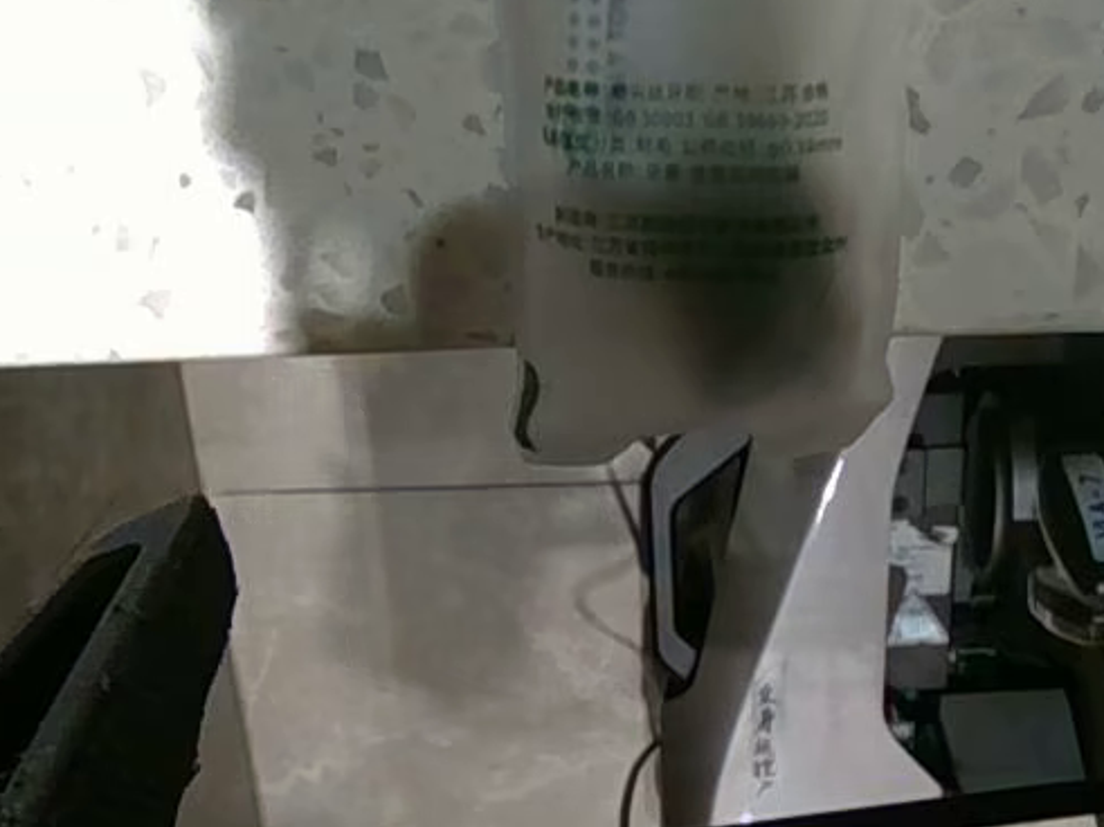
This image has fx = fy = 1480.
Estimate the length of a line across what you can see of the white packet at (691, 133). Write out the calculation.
True size ~ 3.4 cm
Opposite edges: (511, 133), (905, 133)
Apparent size = 905 - 511 = 394 px
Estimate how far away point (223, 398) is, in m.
1.017
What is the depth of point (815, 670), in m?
0.854
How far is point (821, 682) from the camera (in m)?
0.858
